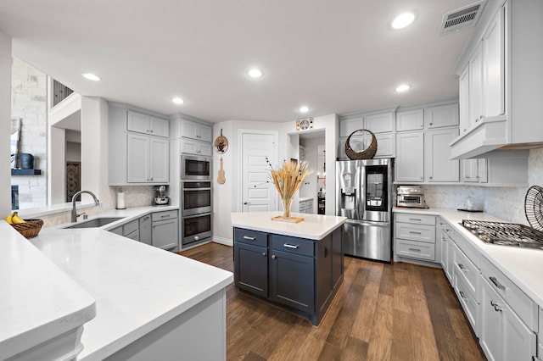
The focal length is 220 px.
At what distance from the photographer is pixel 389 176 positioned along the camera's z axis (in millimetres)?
3408

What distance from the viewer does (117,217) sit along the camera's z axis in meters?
3.07

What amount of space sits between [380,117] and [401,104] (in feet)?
1.17

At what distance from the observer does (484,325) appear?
62.5 inches

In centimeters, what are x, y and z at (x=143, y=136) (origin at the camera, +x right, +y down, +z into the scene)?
(-221, -77, 381)

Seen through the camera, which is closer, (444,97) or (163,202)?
(444,97)

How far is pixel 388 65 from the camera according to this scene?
236 centimetres

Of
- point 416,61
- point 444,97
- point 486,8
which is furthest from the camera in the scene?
point 444,97

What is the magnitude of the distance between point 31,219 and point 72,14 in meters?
1.75

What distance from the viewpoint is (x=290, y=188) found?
8.07ft

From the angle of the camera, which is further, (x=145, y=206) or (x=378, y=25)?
(x=145, y=206)

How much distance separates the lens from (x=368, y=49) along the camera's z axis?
6.79 feet

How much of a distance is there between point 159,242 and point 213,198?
1.37m

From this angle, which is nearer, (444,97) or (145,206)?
(444,97)

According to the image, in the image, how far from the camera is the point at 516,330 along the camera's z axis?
117 centimetres

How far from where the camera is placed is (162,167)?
13.4 ft

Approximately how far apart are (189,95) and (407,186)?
150 inches

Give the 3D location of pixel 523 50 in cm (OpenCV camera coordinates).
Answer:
(163, -84, 142)

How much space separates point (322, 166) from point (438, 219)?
3609mm

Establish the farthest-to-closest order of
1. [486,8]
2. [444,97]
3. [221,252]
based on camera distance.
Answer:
[221,252], [444,97], [486,8]

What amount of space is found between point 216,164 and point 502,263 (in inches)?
169

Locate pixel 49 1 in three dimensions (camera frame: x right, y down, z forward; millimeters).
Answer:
(-1534, -1240, 1521)

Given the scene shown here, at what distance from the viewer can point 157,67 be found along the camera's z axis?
7.91 ft
